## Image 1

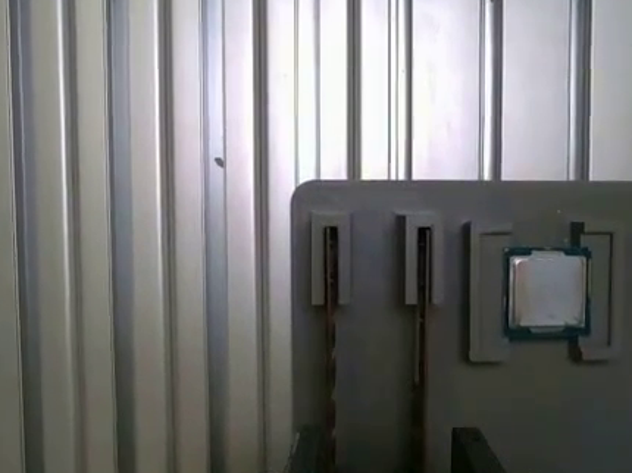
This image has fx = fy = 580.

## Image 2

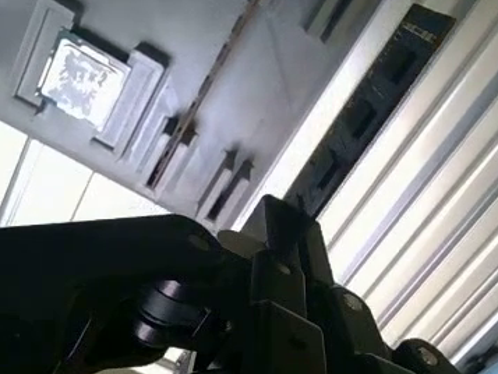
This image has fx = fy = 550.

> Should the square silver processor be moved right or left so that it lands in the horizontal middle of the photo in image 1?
left
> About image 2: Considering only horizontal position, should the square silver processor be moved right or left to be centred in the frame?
right
